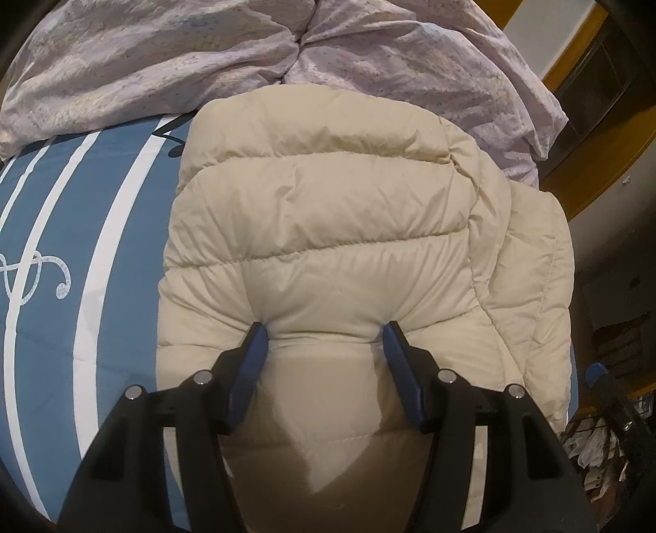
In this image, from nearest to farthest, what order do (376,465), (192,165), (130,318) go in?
(376,465) < (192,165) < (130,318)

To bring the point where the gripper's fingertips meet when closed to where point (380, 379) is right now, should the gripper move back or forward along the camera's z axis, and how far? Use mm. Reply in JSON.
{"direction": "back", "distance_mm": 37}

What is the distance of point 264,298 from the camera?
0.095 meters

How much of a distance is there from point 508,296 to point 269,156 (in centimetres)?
13.3

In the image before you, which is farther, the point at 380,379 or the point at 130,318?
the point at 130,318

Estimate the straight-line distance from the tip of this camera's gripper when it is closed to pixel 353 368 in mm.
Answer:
38

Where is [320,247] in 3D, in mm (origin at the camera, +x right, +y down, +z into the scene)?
(-2, -7, 93)

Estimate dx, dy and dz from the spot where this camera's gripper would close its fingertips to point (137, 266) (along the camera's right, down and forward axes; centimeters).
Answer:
(-16.2, -3.6, 4.0)

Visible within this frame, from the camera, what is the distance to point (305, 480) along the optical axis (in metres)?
0.070

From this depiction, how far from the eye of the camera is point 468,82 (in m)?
0.240

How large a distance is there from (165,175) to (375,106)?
0.231 m

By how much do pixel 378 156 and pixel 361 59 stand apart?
0.277m

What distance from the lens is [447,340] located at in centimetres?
10.2

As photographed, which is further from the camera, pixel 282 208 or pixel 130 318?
pixel 130 318

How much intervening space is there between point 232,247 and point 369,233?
53 millimetres

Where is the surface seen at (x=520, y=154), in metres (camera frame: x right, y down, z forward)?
(0.369, -0.215, 0.336)

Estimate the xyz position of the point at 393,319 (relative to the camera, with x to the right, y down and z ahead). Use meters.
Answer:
(0.028, 0.022, 0.101)

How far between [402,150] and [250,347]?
10.0cm

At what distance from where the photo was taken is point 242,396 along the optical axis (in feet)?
0.232

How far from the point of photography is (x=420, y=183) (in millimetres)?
95

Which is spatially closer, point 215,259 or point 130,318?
point 215,259

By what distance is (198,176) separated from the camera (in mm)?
91

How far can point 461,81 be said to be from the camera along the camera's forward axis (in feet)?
0.792

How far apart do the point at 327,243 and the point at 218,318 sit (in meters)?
0.055

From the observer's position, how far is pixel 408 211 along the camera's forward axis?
0.308 ft

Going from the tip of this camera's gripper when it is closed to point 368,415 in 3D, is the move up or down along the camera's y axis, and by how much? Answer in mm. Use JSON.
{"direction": "down", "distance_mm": 22}

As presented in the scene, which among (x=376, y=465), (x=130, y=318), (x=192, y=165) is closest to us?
(x=376, y=465)
